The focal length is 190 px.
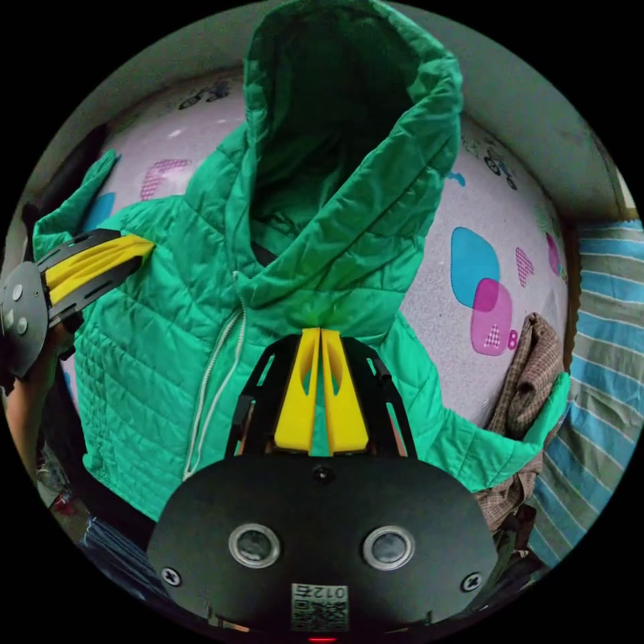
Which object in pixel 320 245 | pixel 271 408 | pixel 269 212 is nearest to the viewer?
pixel 271 408

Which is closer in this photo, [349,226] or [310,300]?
[349,226]

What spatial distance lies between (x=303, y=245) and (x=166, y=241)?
0.136 m

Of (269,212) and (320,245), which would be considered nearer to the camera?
(320,245)

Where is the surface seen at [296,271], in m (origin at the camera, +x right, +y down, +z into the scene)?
(-0.015, -0.032, 0.107)

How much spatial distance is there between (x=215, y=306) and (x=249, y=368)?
0.060m

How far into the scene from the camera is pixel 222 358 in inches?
6.06

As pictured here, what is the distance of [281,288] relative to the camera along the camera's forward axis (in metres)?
0.114

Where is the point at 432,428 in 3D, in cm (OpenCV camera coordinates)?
(10.1, 9.3, 14.1)

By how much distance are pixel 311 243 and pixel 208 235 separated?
0.086 m

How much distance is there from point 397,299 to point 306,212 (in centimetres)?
9.9

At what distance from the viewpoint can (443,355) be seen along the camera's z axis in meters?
0.191

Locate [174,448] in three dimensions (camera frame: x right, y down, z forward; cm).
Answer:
(-17.2, 14.0, 14.8)

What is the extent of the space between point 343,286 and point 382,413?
0.281ft

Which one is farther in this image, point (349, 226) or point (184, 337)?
point (184, 337)

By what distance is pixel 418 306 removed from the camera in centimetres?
18.1

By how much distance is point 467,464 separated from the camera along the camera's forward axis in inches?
5.70

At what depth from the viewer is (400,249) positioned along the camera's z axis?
12.2 centimetres

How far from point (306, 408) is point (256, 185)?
0.164 meters

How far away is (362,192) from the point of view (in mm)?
74

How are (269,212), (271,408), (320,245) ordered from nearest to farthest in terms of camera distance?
1. (271,408)
2. (320,245)
3. (269,212)

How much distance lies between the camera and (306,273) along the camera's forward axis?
0.109 meters

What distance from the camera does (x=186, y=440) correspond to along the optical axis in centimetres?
15.3
